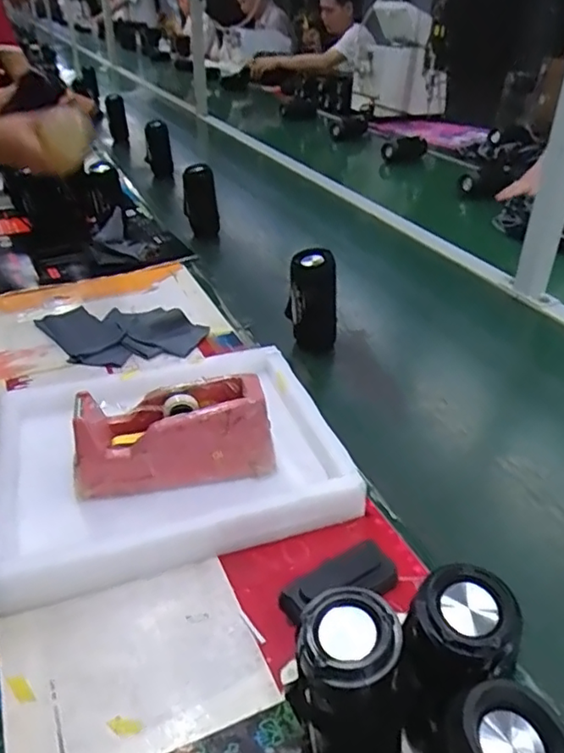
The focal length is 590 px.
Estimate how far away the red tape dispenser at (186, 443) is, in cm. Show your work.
Opposite edges: (74, 446), (270, 426)
Physical span ~ 20.5 cm
Apparent span = sqrt((270 - 74)**2 + (446 - 426)**2) = 197 px
Distance from the camera = focal length * physical span / apparent span = 590 * 20.5 / 197 = 61.4 cm
